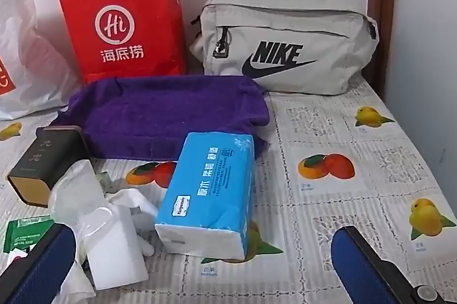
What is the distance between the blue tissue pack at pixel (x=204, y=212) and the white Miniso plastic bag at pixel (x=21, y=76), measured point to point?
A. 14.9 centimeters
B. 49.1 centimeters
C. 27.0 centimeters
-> B. 49.1 centimeters
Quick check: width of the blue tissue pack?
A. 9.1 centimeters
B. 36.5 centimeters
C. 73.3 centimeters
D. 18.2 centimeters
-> A. 9.1 centimeters
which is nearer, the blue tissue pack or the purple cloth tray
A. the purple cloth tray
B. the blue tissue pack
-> B. the blue tissue pack
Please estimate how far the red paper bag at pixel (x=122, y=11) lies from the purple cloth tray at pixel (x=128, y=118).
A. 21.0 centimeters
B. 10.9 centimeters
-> A. 21.0 centimeters
